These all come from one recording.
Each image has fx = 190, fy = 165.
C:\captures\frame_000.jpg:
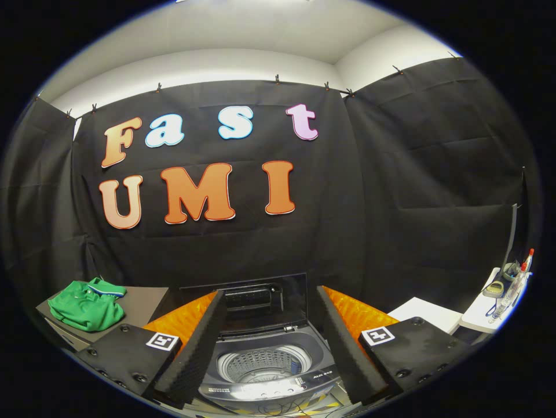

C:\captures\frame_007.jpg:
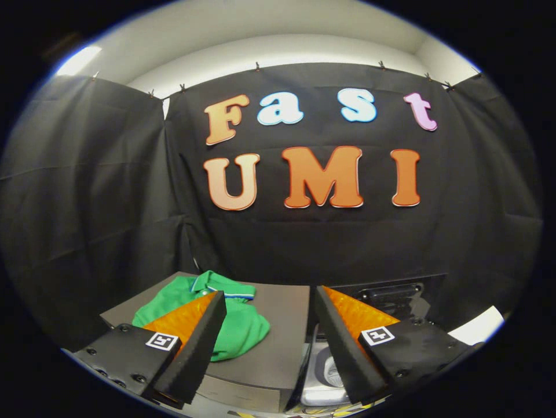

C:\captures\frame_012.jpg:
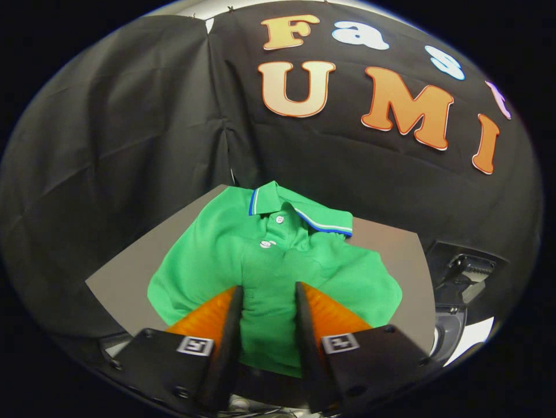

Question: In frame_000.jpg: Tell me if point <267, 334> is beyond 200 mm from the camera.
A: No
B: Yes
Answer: B

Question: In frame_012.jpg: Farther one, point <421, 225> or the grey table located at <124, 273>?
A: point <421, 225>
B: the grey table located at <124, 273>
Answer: A

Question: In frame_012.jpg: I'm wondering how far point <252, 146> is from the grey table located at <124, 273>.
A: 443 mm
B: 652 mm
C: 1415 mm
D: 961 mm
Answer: D

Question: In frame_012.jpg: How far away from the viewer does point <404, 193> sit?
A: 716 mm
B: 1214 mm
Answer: A

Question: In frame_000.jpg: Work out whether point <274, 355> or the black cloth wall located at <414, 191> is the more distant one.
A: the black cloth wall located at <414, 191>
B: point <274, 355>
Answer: A

